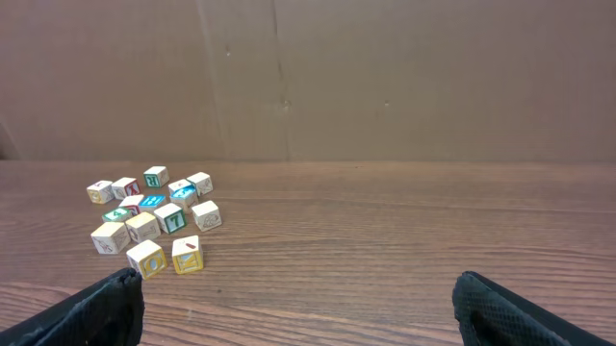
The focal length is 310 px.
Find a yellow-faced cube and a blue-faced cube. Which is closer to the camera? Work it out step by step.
Yellow-faced cube: pixel (187, 254), depth ≈ 36.3 cm
Blue-faced cube: pixel (169, 212), depth ≈ 44.2 cm
Comparison: 36.3 < 44.2
Closer: yellow-faced cube
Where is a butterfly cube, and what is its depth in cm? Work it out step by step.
Position in the image: (110, 235)
Opposite edges: (105, 223), (116, 253)
Size in the image = √((116 − 105)² + (253 − 223)²) = 32 px
Real size ≈ 4.4 cm
Distance from the camera = focal length × real size ÷ size in the image = 310 × 4.4 ÷ 32 = 42.6 cm
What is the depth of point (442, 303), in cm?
30.3
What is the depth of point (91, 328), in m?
0.070
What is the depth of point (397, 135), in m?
0.592
